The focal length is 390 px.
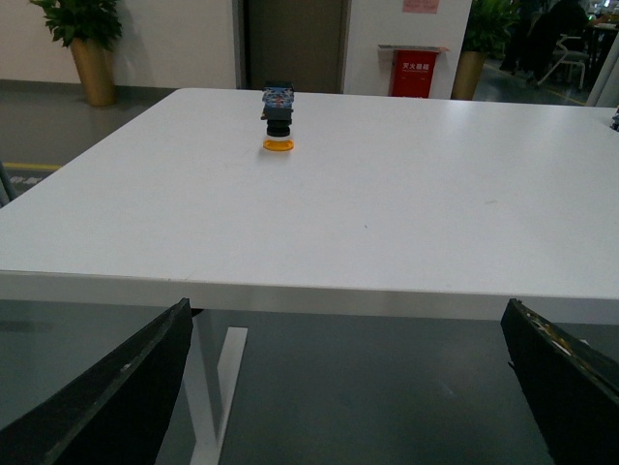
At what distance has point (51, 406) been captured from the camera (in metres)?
0.063

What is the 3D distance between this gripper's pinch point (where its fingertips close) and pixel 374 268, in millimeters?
193

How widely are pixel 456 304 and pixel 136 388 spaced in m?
0.245

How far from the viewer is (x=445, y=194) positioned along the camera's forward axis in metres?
0.417

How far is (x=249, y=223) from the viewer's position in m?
0.344

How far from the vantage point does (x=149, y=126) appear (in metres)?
0.582

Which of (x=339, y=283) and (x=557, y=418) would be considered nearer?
(x=557, y=418)

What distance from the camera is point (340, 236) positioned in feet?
1.082

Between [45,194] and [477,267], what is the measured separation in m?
0.404

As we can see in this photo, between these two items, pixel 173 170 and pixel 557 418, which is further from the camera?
pixel 173 170

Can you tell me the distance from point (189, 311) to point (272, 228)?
23.6 centimetres

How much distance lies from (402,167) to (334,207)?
0.490ft

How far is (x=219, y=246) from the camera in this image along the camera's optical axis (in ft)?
1.015

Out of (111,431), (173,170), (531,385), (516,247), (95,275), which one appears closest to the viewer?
(111,431)

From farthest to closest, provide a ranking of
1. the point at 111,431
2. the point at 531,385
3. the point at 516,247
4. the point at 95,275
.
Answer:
the point at 516,247 > the point at 95,275 > the point at 531,385 > the point at 111,431

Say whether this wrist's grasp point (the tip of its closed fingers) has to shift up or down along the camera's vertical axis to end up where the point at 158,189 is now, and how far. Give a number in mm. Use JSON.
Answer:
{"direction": "up", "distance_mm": 71}

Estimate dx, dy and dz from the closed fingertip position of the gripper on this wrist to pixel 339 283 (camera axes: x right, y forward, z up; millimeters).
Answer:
(13, 172, -11)

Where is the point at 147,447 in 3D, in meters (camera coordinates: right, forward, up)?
(-0.034, 0.080, -0.044)

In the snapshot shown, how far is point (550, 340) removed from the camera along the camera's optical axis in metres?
0.082

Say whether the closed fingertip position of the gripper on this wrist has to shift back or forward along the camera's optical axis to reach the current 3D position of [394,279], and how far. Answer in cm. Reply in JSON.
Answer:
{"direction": "forward", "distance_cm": 17.9}

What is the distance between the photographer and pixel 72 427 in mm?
60

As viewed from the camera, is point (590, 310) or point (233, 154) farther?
point (233, 154)

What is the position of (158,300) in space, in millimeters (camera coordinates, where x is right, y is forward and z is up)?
(-110, 280, -45)

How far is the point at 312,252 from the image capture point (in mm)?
307

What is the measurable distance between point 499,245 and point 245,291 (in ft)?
0.720

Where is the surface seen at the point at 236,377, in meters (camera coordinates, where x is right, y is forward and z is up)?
(-0.190, 1.008, -0.363)

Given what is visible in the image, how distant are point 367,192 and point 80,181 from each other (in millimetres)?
303
